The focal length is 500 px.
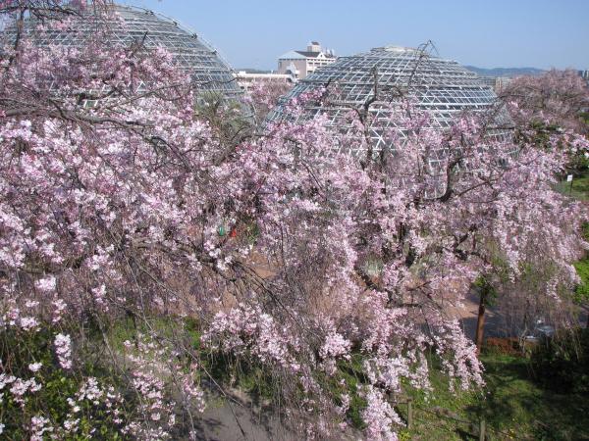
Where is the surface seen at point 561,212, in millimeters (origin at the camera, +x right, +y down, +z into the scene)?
(4864, -152, 9148)

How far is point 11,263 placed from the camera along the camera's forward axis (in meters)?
3.16

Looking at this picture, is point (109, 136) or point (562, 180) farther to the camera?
point (562, 180)

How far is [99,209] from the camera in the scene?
133 inches

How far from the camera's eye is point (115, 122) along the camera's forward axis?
12.1 feet

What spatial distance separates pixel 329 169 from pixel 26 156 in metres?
4.54

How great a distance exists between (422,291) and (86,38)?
21.5 feet

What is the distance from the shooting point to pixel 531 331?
11.8m

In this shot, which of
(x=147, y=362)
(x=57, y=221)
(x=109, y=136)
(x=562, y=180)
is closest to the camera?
(x=57, y=221)

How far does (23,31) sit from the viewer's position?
253 inches

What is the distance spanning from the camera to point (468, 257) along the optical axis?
8266 millimetres

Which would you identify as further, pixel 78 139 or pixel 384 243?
pixel 384 243

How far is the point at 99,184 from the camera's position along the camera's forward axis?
3.65 m

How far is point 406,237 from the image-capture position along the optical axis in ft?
25.2

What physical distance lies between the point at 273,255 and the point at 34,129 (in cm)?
255

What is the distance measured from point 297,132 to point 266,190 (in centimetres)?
183

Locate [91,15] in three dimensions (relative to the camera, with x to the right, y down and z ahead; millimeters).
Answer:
(-2791, -2832, 6902)

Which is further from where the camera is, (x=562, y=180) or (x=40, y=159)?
(x=562, y=180)

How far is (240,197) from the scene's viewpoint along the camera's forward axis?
529 cm

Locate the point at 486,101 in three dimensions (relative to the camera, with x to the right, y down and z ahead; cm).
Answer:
(820, -510, 2142)

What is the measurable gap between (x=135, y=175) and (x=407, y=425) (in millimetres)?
6909

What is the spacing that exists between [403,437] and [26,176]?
700 cm

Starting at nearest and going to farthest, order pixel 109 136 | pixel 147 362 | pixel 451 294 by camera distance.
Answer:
pixel 109 136 < pixel 147 362 < pixel 451 294
